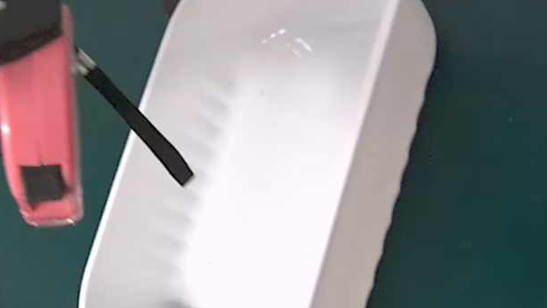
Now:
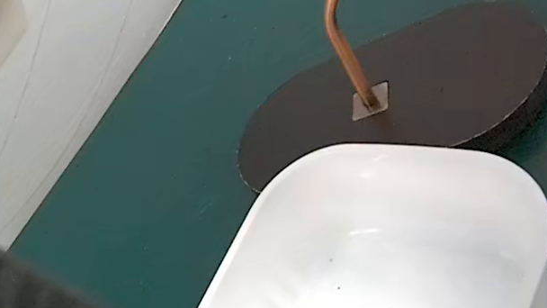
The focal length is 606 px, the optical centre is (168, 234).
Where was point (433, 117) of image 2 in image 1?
out of view
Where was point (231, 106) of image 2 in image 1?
out of view
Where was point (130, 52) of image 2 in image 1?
out of view
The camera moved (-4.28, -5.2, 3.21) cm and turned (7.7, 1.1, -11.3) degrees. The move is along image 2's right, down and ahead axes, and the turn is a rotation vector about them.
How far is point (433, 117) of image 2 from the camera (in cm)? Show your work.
Match in image 1: out of view, so can't triangulate
Depth by eye ≈ 38.6 cm
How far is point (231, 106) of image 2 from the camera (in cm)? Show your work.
Match in image 1: out of view, so can't triangulate
Depth by eye ≈ 56.6 cm
